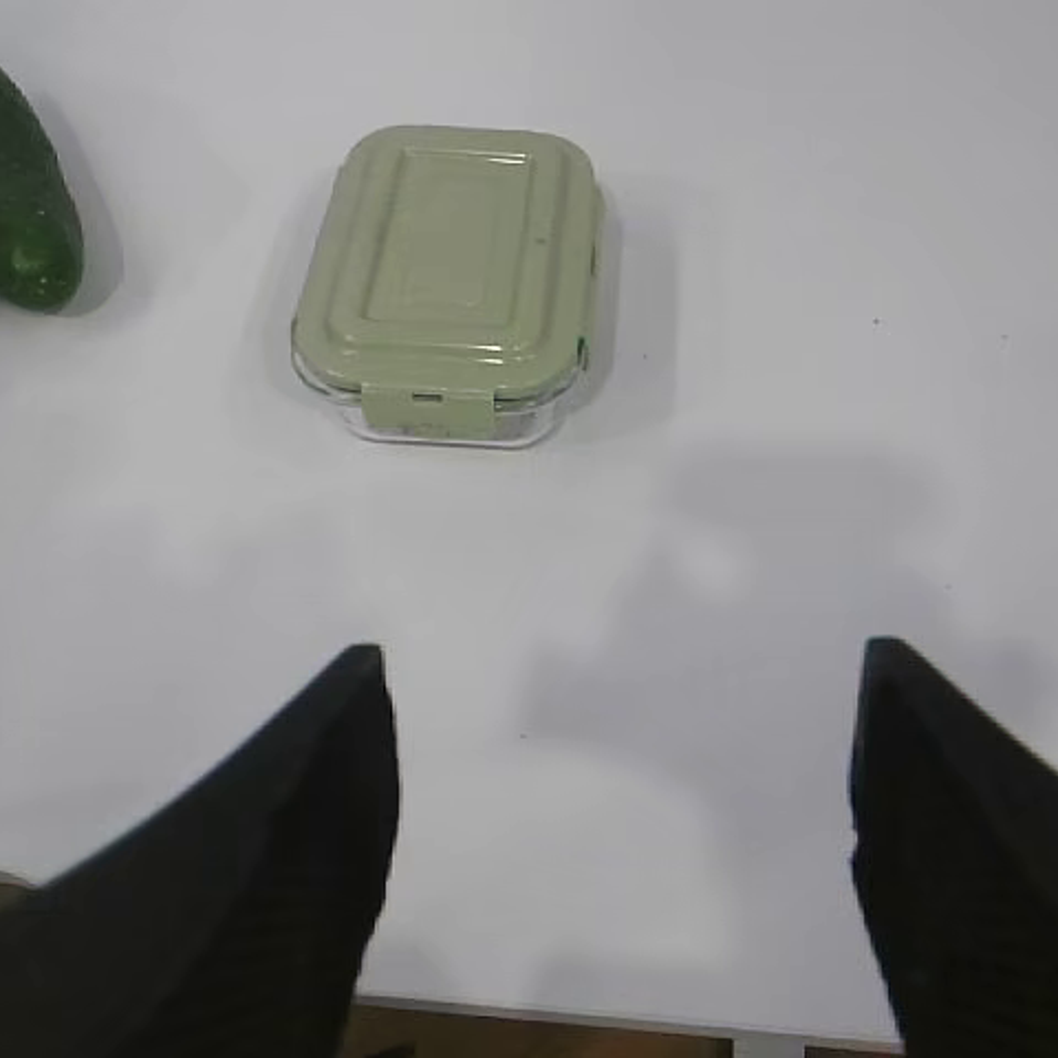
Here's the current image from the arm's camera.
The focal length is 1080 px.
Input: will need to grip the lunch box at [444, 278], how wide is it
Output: 10.6 centimeters
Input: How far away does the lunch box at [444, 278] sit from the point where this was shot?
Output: 39.0 centimeters
